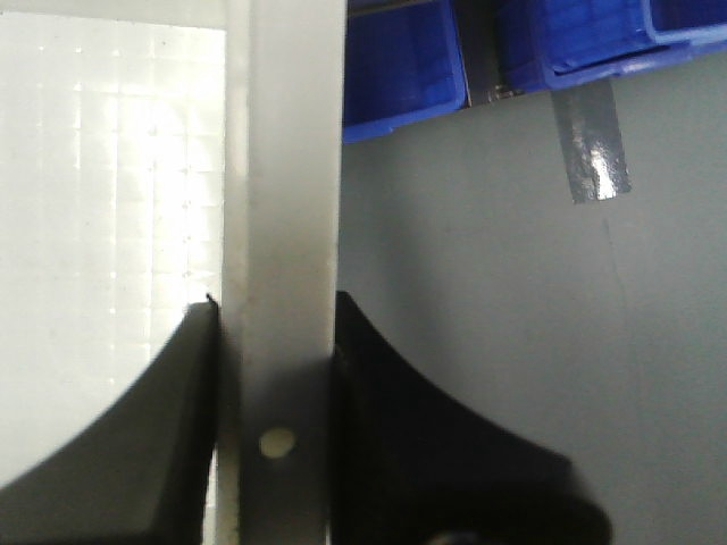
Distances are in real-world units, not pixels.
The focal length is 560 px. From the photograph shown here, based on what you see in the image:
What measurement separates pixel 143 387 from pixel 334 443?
0.107 ft

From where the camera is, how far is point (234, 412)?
0.094 meters

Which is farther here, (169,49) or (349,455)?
(169,49)

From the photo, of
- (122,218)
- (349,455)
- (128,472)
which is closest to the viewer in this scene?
(128,472)

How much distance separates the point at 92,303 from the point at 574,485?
26.2 centimetres

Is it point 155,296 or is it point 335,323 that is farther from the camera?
point 155,296

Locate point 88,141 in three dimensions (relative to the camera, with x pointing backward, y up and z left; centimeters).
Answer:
(-23.8, 4.7, 11.5)

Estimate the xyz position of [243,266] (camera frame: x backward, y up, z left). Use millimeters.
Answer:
(-91, -2, 19)

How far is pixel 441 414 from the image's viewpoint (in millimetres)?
75

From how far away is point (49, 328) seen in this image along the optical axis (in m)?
0.275

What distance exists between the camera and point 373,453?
0.227ft

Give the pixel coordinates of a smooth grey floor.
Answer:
(489, 317)

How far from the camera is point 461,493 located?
0.054 metres

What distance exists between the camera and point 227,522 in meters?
0.096

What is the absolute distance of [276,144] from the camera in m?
0.089

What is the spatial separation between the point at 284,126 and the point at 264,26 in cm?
1.5

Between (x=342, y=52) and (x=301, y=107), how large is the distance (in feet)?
0.035

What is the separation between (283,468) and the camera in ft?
0.315
